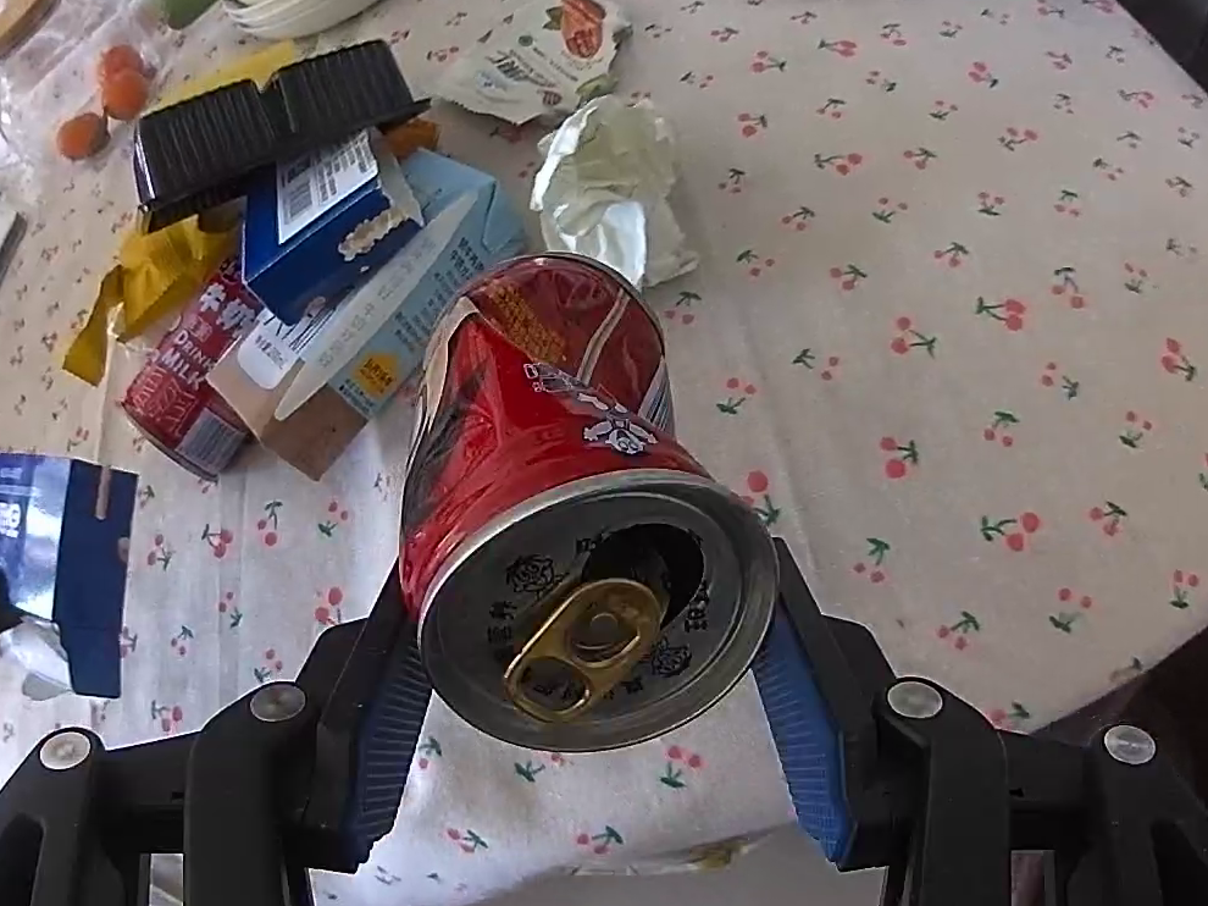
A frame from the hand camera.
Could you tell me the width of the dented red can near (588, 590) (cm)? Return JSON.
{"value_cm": 4.2}
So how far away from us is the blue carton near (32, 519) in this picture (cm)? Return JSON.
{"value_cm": 16.6}
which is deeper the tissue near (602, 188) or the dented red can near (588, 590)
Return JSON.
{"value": "tissue"}
